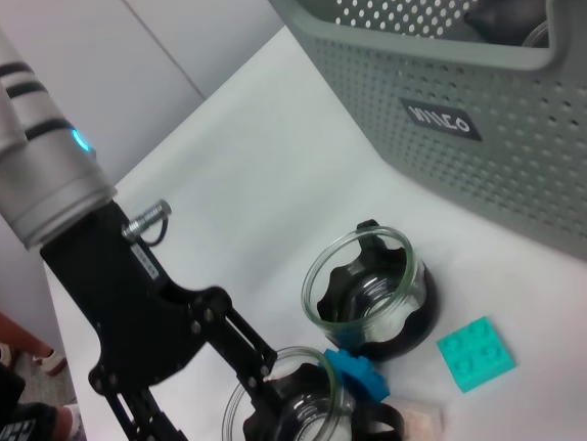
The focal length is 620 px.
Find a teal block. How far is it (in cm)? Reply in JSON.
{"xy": [477, 356], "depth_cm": 33.3}
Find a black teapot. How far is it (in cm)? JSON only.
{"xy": [508, 11], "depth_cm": 46.2}
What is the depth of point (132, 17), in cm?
79.2
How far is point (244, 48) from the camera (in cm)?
86.7
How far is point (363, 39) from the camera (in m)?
0.307
